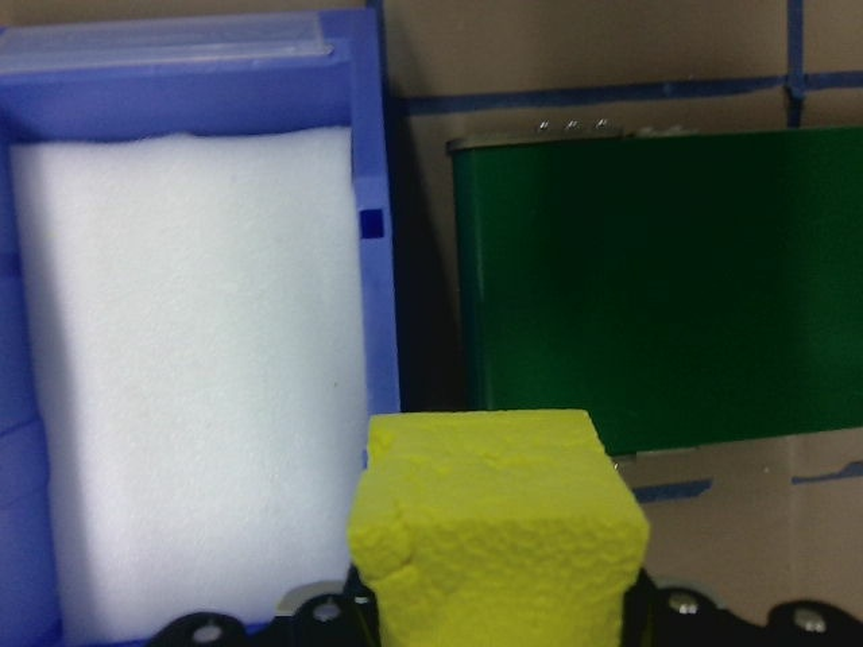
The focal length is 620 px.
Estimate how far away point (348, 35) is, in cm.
28.0
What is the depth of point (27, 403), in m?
0.321
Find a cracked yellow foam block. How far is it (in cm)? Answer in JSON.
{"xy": [499, 529], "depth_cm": 12.1}
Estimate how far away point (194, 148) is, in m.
0.326
